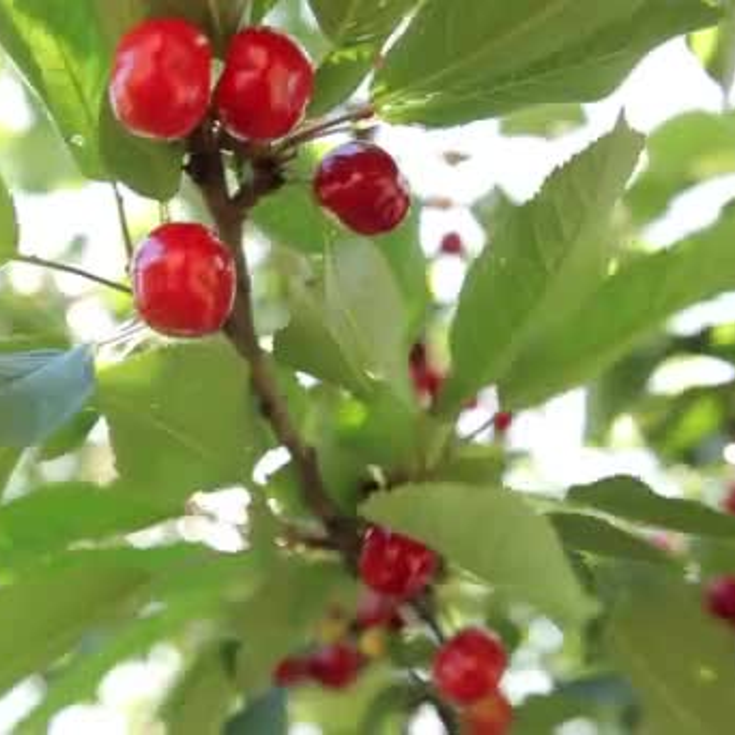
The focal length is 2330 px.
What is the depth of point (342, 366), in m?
0.333
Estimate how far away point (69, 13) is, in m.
0.304
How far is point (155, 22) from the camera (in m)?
0.292
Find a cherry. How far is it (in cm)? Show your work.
Location: (162, 78)
Endpoints: (153, 136), (170, 18)
Size in pixels = sqrt((170 - 153)**2 + (136 - 18)**2) = 119 px
Actual size ~ 1.5 cm
Distance = focal length * actual size / size in pixels = 2330 * 1.5 / 119 = 29.4 cm
